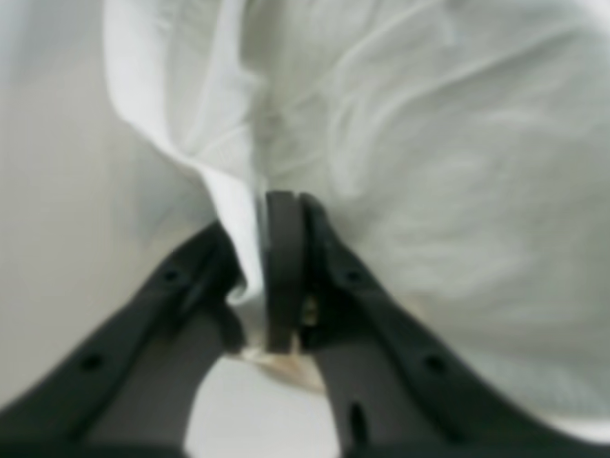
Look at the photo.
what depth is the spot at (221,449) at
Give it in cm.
It's about 10.7 centimetres away.
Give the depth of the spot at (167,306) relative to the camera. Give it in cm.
Somewhere near 7.1 centimetres.
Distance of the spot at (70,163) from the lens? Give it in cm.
It's about 9.5 centimetres away.
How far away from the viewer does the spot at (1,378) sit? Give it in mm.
It's 87 millimetres away.
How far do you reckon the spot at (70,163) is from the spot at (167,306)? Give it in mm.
approx 55 millimetres
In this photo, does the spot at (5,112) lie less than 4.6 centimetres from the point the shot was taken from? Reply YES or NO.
NO
